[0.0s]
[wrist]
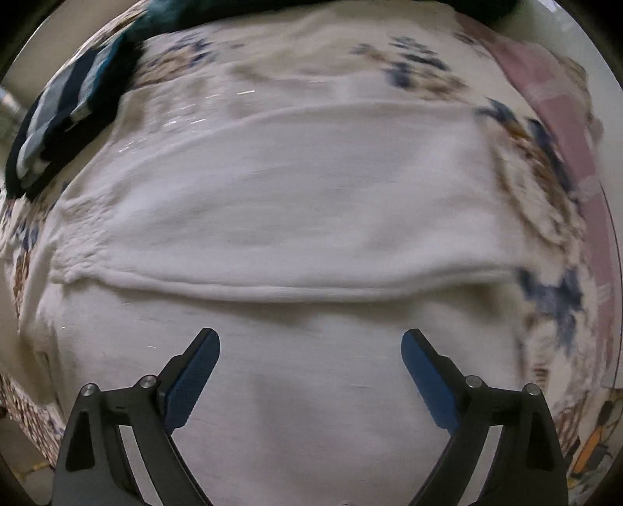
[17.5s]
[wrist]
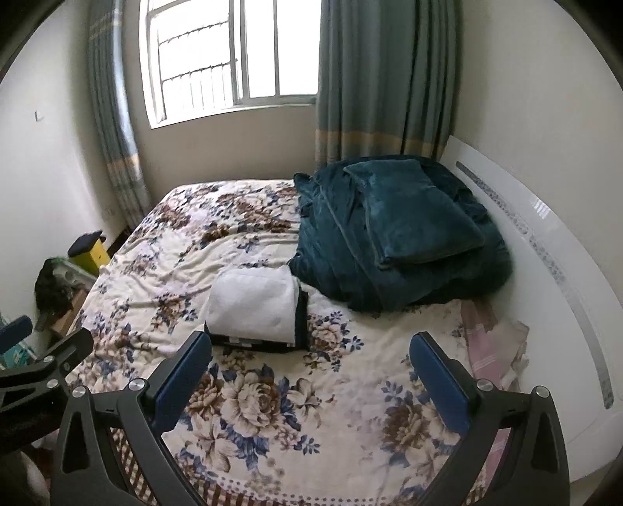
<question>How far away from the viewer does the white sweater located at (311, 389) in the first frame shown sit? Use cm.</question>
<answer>14.2 cm.</answer>
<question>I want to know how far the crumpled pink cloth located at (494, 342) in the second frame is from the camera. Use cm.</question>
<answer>60.7 cm.</answer>
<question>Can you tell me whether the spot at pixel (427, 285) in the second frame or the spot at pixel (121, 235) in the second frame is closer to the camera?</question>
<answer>The spot at pixel (427, 285) in the second frame.</answer>
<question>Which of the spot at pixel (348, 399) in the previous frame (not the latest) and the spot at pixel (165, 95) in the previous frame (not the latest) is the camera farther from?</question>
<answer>The spot at pixel (165, 95) in the previous frame (not the latest).</answer>
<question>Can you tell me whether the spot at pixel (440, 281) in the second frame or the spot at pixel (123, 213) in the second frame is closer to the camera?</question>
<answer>The spot at pixel (440, 281) in the second frame.</answer>
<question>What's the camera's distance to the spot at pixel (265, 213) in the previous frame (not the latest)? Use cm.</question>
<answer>16.4 cm.</answer>
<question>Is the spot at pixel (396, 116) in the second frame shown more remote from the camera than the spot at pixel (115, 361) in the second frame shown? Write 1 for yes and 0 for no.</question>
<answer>1</answer>
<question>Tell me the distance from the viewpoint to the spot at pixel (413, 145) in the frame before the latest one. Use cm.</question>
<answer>16.4 cm.</answer>
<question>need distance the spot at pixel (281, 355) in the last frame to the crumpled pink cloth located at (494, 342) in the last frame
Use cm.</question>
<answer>71.5 cm.</answer>
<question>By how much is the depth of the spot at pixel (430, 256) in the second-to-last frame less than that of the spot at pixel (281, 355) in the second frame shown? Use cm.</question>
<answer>55.2 cm.</answer>
